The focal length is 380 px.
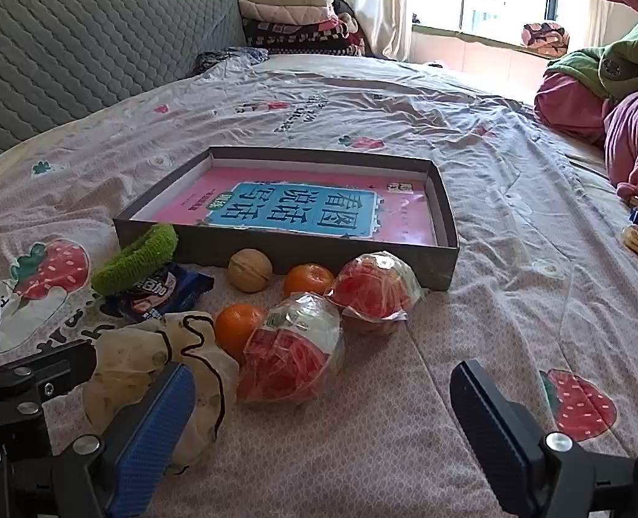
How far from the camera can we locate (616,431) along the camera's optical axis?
0.17 meters

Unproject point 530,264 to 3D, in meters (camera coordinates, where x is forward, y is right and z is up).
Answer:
(0.328, 0.207, -0.005)

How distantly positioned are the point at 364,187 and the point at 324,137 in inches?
8.17

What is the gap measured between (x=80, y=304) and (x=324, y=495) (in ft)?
0.78

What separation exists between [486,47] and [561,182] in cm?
266.4

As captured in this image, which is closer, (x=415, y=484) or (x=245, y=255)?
(x=415, y=484)

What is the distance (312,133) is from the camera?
0.63 metres

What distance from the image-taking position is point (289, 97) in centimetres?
81.5

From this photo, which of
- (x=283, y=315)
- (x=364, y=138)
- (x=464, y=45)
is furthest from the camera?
(x=464, y=45)

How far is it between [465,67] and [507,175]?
8.561 feet

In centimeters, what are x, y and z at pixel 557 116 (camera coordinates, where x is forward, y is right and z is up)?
(81.5, 64.0, 38.9)

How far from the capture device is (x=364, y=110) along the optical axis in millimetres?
763

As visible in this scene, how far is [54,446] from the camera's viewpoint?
0.17 meters

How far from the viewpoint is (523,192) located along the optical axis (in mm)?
473

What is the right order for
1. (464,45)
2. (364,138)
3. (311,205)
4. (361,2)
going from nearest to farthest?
(311,205) → (364,138) → (361,2) → (464,45)

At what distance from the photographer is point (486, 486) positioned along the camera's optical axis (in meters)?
0.16

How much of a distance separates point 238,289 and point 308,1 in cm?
199.4

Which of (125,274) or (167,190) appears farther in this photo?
(167,190)

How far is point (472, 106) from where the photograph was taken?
33.64 inches

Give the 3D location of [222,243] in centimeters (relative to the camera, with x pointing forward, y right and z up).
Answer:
(29.8, -7.8, 1.2)

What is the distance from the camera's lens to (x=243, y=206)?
398mm

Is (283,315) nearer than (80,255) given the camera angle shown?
Yes

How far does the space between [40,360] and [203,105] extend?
2.475 ft
